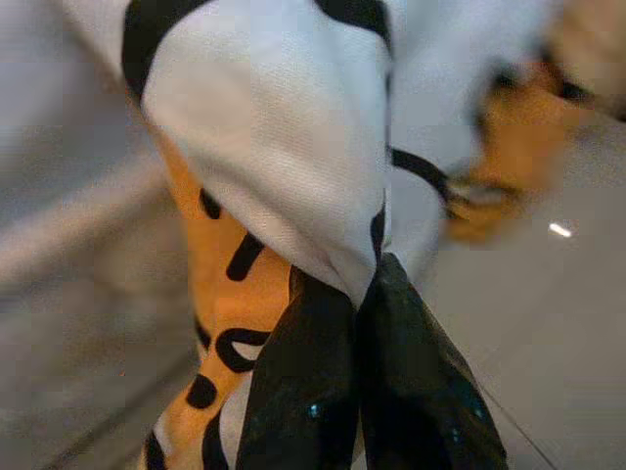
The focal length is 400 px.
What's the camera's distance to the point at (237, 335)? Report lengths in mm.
Approximately 107 mm
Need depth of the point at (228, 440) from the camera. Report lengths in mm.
Approximately 96 mm
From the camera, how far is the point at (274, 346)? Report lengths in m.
Approximately 0.063 m
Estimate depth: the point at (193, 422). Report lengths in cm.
Approximately 11.2 cm
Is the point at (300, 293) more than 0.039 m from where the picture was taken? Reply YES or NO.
YES
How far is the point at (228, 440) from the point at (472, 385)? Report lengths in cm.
Approximately 6.2 cm
